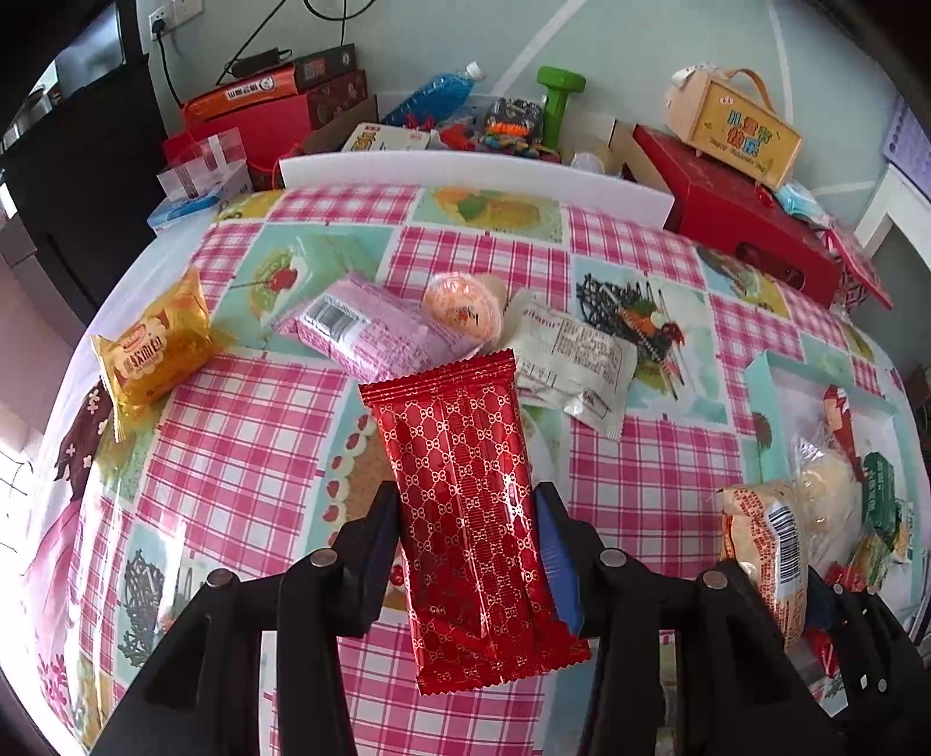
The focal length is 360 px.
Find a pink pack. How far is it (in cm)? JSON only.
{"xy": [376, 334], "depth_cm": 16.6}
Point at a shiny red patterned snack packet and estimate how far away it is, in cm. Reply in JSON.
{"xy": [486, 623], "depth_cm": 10.0}
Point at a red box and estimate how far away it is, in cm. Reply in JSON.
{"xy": [722, 211], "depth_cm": 29.4}
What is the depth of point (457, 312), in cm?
18.8
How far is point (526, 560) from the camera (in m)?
0.106
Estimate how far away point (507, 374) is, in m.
0.124
